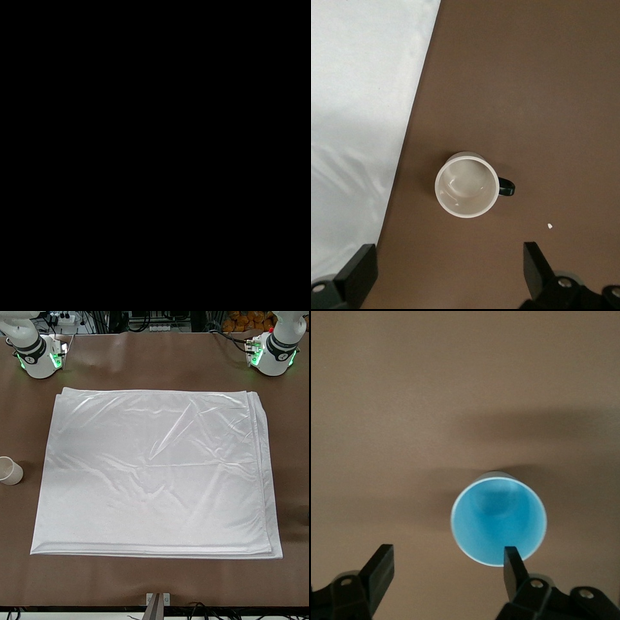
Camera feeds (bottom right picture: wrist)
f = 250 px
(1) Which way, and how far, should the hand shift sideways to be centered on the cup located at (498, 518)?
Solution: 1.9 inches right
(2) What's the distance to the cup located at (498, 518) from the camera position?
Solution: 11.1 inches
